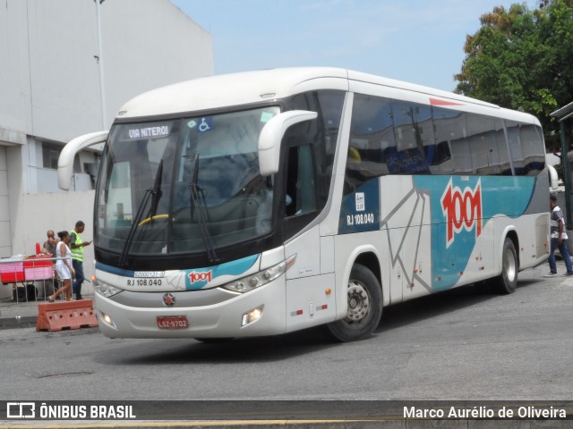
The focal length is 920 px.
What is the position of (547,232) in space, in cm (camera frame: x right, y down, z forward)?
(568, 40, 2014)

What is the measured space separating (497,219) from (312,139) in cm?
694

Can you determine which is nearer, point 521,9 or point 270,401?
point 270,401

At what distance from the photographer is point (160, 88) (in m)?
11.9

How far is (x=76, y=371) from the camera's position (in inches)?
420

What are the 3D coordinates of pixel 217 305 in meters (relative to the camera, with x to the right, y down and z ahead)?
(-0.77, 1.00, 10.20)

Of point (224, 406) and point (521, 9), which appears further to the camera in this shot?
point (521, 9)

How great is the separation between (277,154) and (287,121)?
2.28ft

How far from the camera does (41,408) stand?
319 inches

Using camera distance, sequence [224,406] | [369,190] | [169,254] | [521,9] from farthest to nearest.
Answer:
[521,9]
[369,190]
[169,254]
[224,406]

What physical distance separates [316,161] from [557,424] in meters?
5.34

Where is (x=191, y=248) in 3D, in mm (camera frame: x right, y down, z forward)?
(-1063, 384, 10305)

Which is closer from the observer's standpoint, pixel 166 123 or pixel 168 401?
pixel 168 401

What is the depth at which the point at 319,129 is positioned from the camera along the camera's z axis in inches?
440

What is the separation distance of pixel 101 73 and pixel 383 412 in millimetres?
24002

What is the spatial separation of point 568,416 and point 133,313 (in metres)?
5.55

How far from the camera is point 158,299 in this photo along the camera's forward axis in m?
10.4

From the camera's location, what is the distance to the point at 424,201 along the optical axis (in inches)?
551

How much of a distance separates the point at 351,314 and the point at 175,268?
2.68 metres

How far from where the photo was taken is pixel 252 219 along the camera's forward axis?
10242 mm

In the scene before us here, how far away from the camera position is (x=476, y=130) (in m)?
16.3

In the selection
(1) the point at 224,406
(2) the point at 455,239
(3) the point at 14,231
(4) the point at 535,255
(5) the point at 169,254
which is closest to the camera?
(1) the point at 224,406

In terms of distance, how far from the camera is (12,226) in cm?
2542
